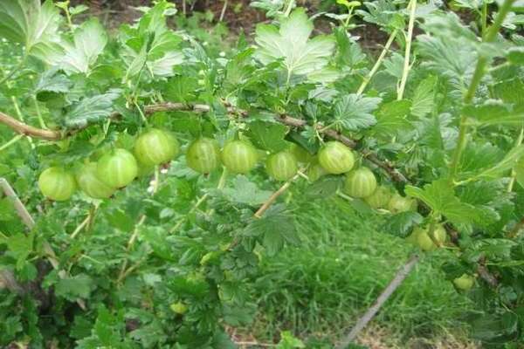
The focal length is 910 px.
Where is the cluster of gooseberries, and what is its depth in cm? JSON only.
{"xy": [234, 163], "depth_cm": 45.6}
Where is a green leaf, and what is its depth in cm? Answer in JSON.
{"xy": [293, 44], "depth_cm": 45.5}
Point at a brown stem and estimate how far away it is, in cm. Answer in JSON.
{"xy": [274, 197], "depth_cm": 56.1}
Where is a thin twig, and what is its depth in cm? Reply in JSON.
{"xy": [376, 63], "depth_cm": 54.9}
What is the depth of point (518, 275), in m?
0.515
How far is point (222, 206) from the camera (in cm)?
56.5
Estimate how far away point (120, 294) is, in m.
0.712
